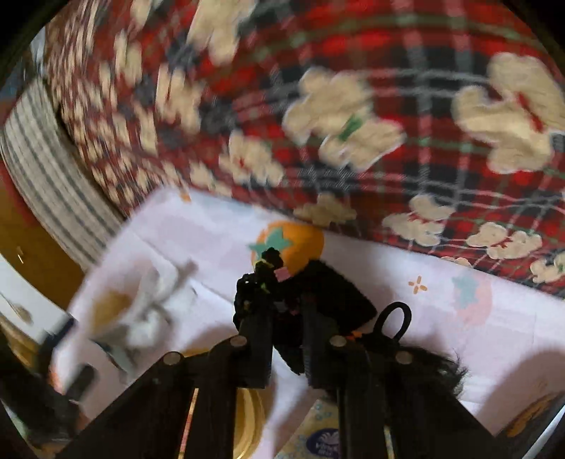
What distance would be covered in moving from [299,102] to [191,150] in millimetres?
149

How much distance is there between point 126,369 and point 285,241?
0.892ft

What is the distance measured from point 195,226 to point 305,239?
191 mm

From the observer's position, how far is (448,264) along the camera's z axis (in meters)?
0.18

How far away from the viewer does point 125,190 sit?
60.9cm

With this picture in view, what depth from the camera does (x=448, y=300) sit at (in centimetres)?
16.0

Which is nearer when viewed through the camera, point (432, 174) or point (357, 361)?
point (357, 361)

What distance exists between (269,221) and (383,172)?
0.18 meters

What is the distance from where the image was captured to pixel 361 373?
59 mm

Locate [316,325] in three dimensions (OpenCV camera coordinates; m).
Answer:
(0.014, 0.036, 0.088)

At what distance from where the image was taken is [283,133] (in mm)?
137

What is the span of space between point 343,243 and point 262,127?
150 millimetres

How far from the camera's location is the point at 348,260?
22.2 centimetres

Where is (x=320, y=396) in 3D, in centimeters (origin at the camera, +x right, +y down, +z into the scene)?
(2.9, 12.6, 14.5)

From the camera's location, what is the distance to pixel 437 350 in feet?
0.45

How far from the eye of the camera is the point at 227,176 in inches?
8.69

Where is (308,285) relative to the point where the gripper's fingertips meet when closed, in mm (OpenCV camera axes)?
(21, 3, 71)

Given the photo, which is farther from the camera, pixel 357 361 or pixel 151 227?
pixel 151 227

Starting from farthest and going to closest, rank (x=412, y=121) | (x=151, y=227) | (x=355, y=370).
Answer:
1. (x=151, y=227)
2. (x=412, y=121)
3. (x=355, y=370)

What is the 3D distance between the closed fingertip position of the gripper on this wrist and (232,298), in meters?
0.12

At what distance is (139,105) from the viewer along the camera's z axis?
167 millimetres

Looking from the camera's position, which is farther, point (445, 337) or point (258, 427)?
point (445, 337)

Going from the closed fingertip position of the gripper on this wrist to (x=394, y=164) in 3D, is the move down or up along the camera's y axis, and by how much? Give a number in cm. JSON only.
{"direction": "up", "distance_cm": 8.4}

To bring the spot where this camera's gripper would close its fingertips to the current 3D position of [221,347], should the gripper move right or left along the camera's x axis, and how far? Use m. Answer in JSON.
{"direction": "left", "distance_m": 0.025}

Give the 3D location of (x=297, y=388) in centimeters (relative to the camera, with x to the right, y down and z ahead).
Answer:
(1.0, 12.4, 15.6)

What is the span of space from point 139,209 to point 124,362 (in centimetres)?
39.0

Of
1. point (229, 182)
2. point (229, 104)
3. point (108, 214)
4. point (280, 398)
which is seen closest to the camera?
point (229, 104)
